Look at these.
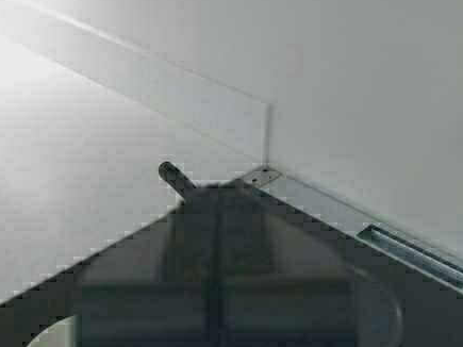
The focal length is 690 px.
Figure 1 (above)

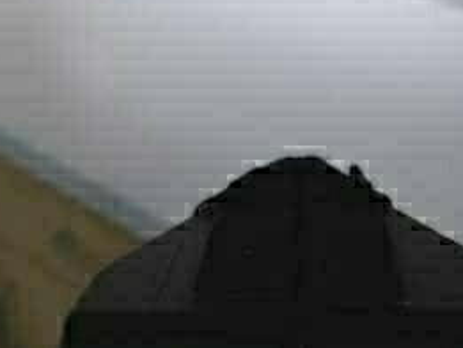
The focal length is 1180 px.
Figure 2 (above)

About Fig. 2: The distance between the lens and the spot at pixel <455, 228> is 38.1 inches.
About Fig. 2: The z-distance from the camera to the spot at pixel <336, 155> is 42.8 inches.
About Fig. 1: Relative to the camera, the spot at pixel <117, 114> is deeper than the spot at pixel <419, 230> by 10.6 inches.
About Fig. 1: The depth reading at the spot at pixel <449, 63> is 27.3 inches.
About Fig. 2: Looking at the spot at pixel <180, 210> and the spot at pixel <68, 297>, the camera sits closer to the spot at pixel <180, 210>.
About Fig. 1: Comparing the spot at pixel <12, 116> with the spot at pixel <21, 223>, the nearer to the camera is the spot at pixel <21, 223>.
